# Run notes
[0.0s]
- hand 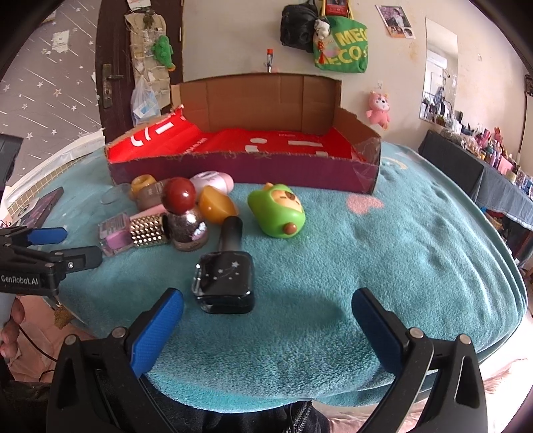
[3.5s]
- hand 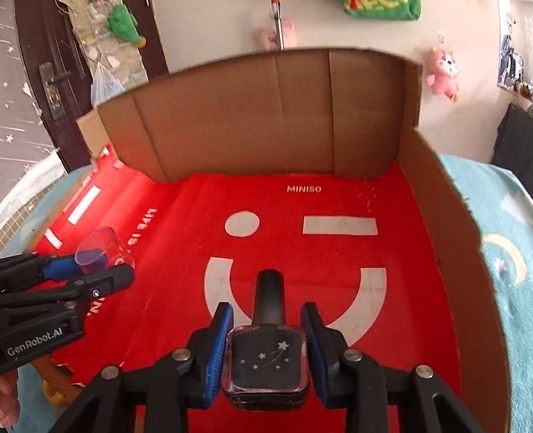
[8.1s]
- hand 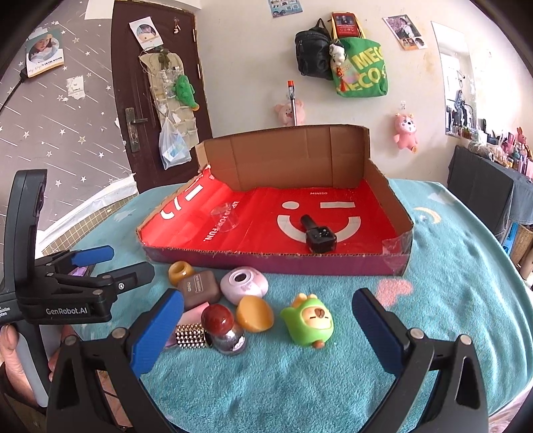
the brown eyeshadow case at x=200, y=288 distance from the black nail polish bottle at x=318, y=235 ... 15.8cm
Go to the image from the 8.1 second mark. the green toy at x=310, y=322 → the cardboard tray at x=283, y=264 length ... 8.1cm
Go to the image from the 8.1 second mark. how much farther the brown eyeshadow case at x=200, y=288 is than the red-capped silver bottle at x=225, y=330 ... 7.2cm
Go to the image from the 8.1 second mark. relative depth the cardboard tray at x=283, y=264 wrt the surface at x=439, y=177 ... -83.6cm
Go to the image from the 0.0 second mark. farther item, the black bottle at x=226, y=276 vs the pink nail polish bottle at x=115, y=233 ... the pink nail polish bottle
